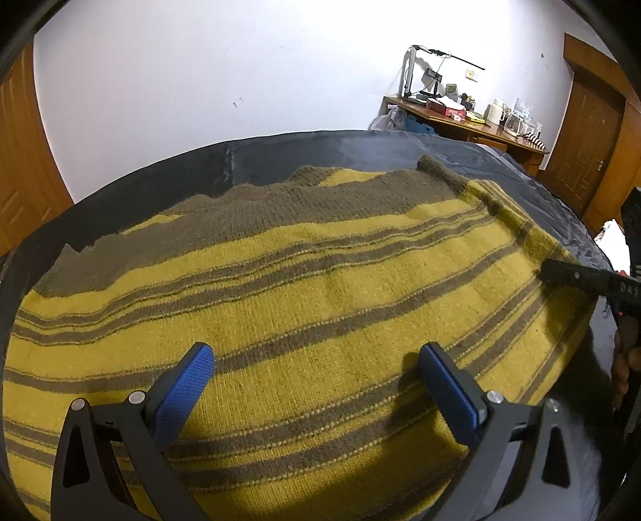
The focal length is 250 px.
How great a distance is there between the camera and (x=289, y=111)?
122.2 centimetres

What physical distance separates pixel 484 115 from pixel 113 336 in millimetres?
2554

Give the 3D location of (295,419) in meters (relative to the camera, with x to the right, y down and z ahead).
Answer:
(-0.008, 0.063, 0.094)

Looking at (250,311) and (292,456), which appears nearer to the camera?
(292,456)

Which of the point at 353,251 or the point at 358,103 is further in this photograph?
the point at 358,103

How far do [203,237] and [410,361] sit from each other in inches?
6.22

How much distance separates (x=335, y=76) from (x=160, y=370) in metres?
1.58

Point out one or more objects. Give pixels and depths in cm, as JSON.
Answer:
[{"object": "wooden desk", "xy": [487, 129], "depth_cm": 115.8}]

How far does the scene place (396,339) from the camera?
0.12 meters

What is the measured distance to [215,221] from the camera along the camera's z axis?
7.16 inches

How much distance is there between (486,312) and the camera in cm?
13.2

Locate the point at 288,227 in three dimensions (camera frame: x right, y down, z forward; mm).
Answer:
(-18, -32, 171)

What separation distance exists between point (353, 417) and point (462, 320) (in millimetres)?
86

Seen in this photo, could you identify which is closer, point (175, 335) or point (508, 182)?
point (175, 335)

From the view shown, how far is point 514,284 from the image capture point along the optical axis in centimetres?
14.7

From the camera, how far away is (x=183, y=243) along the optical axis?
164 millimetres

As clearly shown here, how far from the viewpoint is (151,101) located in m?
0.88

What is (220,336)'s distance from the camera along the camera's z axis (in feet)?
0.40
